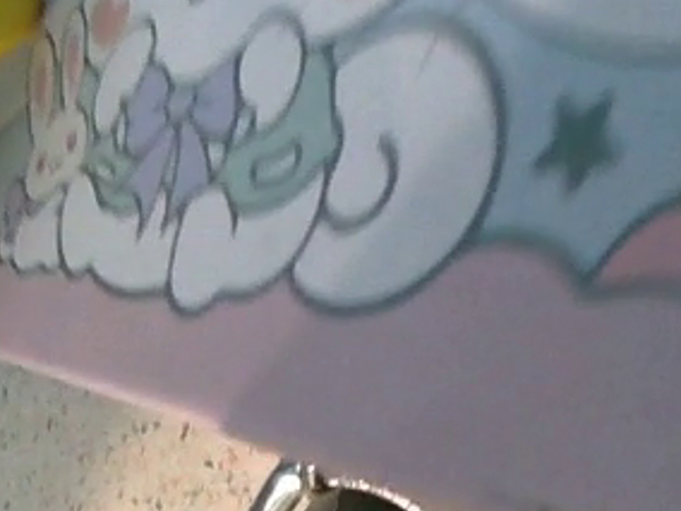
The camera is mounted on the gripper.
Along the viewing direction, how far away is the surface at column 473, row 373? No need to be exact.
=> Roughly 0.06 meters.
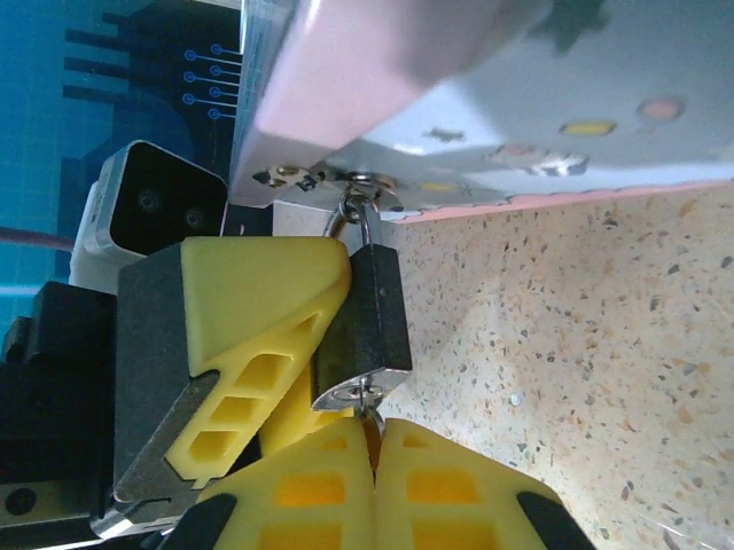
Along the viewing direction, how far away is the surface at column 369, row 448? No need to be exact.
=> Roughly 0.08 meters.
